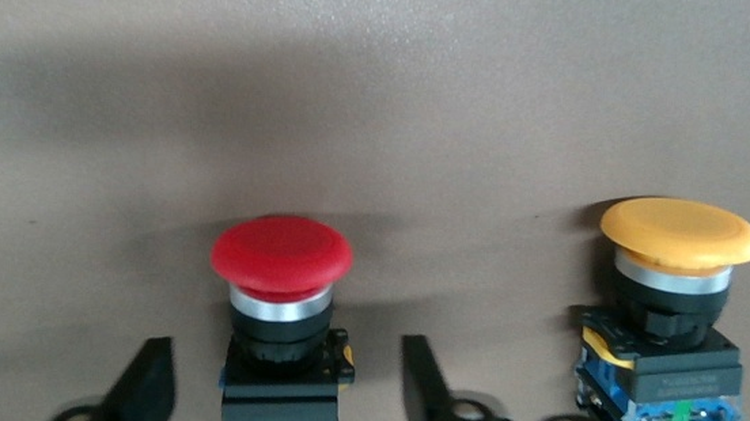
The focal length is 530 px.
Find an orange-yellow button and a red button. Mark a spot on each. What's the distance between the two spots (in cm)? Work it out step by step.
Orange-yellow button: at (681, 234), depth ≈ 14.5 cm
Red button: at (283, 258), depth ≈ 13.8 cm
Gap across the image ≈ 11.1 cm
Depth gap = 14.5 - 13.8 = 0.7 cm
Distance = √(gap across the image² + depth gap²) = √(11.1² + 0.7²) = 11.1 cm
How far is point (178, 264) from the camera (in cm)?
16.2
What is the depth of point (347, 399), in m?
0.178
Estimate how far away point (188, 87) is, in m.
0.150
